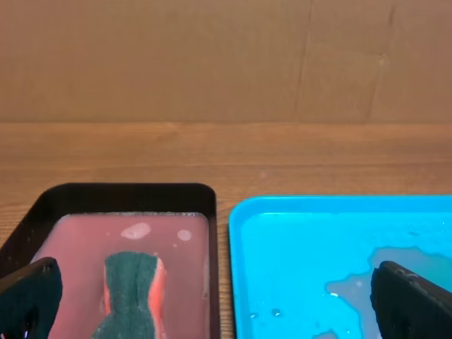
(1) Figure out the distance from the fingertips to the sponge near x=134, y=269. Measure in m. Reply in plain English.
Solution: The distance separating the sponge from the fingertips is 0.193 m.
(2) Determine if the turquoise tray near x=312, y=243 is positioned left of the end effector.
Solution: no
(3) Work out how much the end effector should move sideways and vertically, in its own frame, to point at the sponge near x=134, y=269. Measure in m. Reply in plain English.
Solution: In the end effector's frame, pointing the fingers straight at the sponge near x=134, y=269 calls for a shift of 0.069 m left and 0.126 m down.
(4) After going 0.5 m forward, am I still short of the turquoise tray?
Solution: no
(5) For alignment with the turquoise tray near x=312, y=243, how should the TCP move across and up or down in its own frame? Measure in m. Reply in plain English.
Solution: To center the turquoise tray near x=312, y=243 on the tool axis, the gripper moves 0.099 m right and 0.153 m down.
